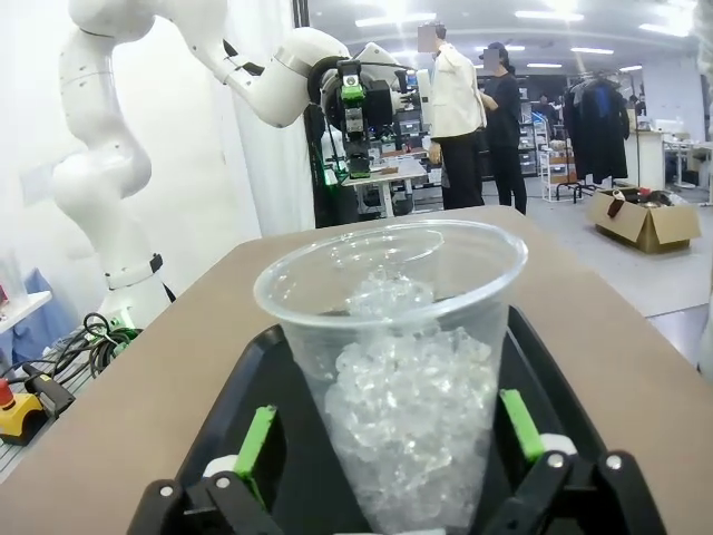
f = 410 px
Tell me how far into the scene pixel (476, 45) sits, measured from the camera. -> About 445 centimeters.
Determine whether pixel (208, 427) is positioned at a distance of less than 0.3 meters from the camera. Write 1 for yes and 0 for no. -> 1
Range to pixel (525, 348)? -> Roughly 29 centimeters from the viewpoint.
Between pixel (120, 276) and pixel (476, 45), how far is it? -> Somewhere around 525 centimeters.
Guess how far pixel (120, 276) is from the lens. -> 68 centimeters, roughly.
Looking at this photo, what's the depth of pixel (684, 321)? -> Somewhere near 167 centimeters.
